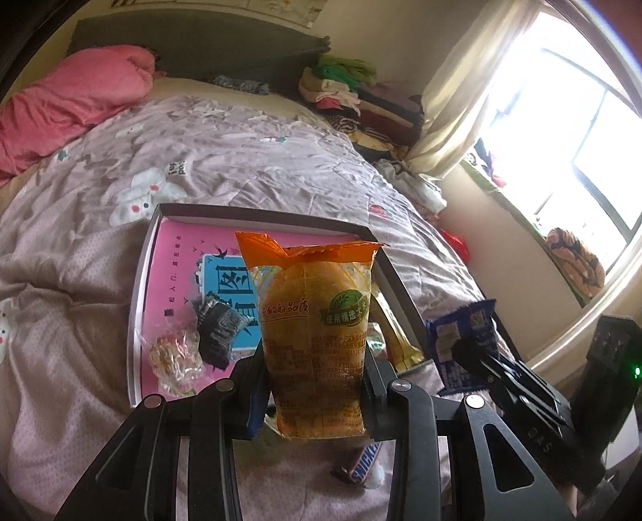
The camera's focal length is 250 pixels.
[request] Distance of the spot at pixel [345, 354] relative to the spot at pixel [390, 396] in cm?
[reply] 2.1 centimetres
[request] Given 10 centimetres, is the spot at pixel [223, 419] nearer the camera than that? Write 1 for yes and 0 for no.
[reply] 1
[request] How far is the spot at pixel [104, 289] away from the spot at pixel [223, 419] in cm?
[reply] 18.9 centimetres
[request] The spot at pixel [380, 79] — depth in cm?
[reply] 161.0 centimetres
